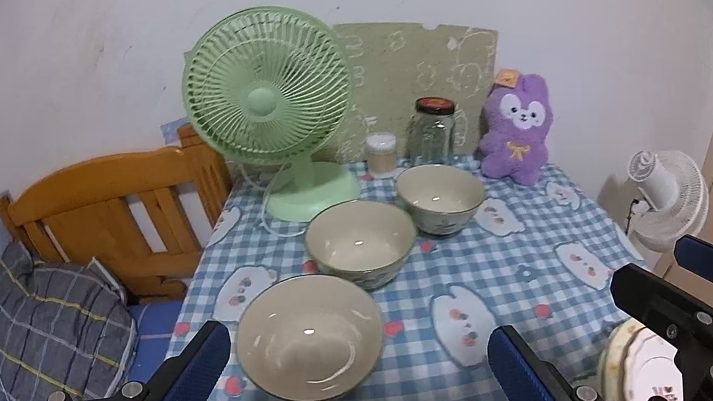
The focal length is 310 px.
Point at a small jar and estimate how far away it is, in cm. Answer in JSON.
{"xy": [380, 146], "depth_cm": 53.1}
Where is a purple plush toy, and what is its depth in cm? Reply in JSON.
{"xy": [519, 116], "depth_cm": 48.7}
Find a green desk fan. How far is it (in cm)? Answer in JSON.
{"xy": [267, 77], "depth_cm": 30.2}
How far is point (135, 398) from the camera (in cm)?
5.9
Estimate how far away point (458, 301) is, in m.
0.349
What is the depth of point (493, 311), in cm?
33.2
